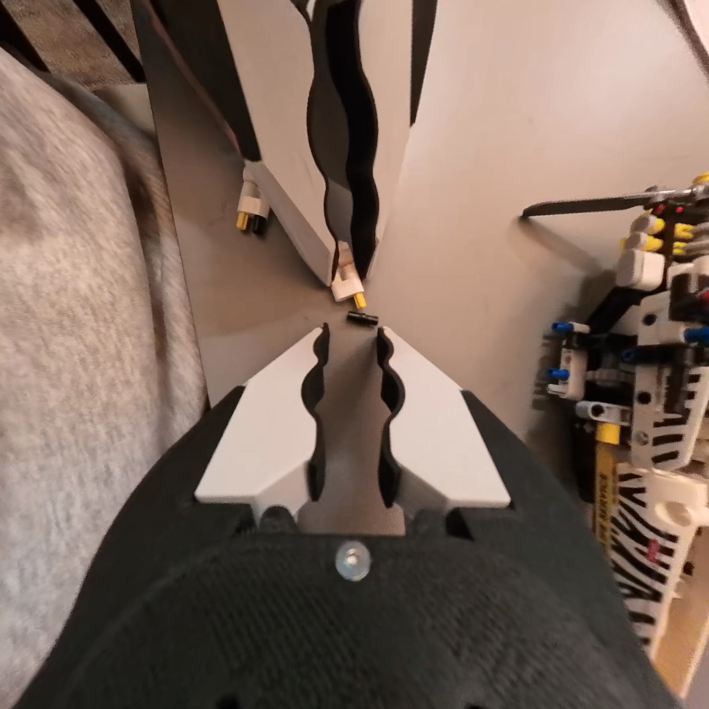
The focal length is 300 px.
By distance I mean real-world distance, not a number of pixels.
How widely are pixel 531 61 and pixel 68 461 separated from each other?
0.289 metres

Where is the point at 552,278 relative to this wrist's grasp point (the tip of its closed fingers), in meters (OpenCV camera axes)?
(0.107, -0.027, 0.009)

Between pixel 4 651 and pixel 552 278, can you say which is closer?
pixel 4 651

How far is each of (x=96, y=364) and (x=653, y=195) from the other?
0.248 m

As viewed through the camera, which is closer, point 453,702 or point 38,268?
point 453,702

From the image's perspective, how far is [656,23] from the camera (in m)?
0.163

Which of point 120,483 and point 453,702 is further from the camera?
point 120,483

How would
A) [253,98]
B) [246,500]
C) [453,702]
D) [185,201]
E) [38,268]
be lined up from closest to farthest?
[453,702] < [246,500] < [253,98] < [38,268] < [185,201]

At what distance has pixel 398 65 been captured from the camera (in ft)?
0.346

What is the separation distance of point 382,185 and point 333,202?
4.3 centimetres

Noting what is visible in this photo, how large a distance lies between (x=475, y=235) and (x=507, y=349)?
6.4cm

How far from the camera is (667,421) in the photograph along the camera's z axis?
109 millimetres

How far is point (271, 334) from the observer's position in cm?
15.6

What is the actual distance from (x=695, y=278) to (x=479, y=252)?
0.082 metres

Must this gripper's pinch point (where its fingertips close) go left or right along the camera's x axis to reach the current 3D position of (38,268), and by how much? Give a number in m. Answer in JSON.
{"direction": "left", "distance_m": 0.120}

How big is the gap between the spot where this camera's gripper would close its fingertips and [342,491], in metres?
0.087

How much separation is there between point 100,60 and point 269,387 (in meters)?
1.319

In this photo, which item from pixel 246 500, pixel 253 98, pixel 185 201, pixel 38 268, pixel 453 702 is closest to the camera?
pixel 453 702

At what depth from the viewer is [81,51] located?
2.746 feet

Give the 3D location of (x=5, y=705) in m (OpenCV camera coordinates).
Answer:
(-0.106, 0.106, 0.090)

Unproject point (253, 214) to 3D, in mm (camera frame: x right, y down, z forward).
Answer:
(-51, -70, 150)

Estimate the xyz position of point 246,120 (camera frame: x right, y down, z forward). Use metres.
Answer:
(-0.033, -0.072, 0.091)

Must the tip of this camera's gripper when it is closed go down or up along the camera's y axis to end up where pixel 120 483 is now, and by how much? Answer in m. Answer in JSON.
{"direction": "down", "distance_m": 0.067}

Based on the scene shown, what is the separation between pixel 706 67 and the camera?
6.46 inches

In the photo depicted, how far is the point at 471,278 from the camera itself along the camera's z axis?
160 mm

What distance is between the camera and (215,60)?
81 mm

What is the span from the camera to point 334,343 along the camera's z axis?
15.7 cm
